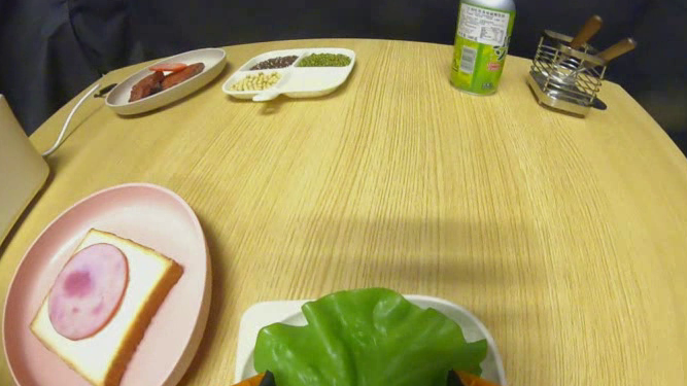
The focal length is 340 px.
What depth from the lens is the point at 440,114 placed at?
0.335 m

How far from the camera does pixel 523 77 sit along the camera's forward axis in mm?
408

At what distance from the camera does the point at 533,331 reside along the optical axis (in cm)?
16.1

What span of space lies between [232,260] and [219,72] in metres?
0.374

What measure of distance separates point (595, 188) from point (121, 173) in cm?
47.7

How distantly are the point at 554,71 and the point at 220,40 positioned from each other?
0.752 meters

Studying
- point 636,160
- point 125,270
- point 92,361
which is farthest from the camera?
point 636,160

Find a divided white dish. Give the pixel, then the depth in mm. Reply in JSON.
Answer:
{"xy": [340, 76], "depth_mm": 390}

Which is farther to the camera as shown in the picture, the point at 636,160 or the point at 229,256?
the point at 636,160

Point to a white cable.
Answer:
(70,116)

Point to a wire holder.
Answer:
[567, 74]

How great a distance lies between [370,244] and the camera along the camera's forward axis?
21.8cm

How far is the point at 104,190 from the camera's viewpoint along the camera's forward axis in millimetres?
234

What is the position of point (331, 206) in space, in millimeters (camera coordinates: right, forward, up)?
(-9, 246, -11)

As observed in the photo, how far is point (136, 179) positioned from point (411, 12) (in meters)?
0.588

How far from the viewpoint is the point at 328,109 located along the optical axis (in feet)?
1.161

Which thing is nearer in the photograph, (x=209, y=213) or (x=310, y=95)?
(x=209, y=213)

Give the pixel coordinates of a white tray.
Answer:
[255,324]

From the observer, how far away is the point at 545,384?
135 millimetres

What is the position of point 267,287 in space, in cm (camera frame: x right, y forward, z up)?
(-4.8, 19.8, -6.6)

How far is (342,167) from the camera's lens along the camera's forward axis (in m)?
0.278

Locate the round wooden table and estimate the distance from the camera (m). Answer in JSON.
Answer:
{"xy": [519, 199], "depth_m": 0.242}

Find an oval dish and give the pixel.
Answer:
[210, 61]
